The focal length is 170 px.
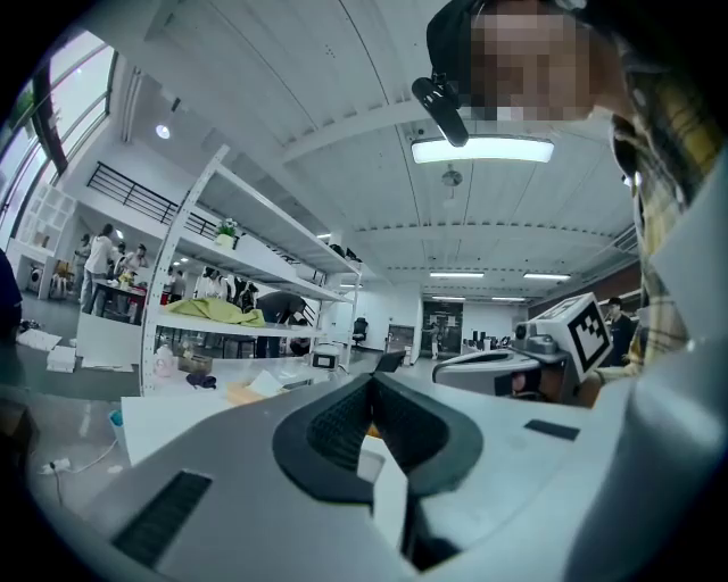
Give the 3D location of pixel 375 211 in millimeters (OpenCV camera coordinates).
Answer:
(154, -1246, 2570)

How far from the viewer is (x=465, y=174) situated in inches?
62.29

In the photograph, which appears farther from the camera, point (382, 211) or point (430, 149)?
point (382, 211)

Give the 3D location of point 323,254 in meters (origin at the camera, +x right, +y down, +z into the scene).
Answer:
(-0.452, -0.390, 1.773)

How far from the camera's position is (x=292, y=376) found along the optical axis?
131.4 cm

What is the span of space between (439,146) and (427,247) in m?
2.396

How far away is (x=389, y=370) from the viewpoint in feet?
4.253

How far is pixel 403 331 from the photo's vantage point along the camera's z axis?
528.3cm

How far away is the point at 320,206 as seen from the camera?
221.8 cm

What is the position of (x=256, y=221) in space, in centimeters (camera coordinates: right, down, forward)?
(-90.3, -57.5, 121.9)

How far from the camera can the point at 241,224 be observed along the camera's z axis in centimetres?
128.7

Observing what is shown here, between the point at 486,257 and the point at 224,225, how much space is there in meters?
4.233

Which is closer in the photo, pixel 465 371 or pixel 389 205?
pixel 465 371

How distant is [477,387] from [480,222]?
118.68 inches

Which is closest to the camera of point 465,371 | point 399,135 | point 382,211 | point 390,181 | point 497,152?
point 465,371

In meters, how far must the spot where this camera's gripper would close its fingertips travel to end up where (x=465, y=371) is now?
0.094

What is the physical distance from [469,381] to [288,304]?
99.39 inches

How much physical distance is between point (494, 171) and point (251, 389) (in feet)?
8.805

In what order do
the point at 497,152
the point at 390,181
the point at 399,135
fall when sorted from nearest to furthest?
the point at 497,152, the point at 399,135, the point at 390,181

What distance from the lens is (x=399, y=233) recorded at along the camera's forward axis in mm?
2901

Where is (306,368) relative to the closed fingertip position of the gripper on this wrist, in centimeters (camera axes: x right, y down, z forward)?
(-60.9, 73.8, 148.3)

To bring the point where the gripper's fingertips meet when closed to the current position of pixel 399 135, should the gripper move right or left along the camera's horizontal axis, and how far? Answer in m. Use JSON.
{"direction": "right", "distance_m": 0.316}

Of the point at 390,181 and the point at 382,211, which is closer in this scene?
the point at 390,181

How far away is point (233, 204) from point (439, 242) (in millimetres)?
3187

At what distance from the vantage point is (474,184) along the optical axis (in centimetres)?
168.3

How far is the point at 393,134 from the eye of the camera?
1.304 metres

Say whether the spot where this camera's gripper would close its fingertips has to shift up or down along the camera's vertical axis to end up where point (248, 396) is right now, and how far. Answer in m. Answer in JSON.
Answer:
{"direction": "down", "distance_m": 0.340}
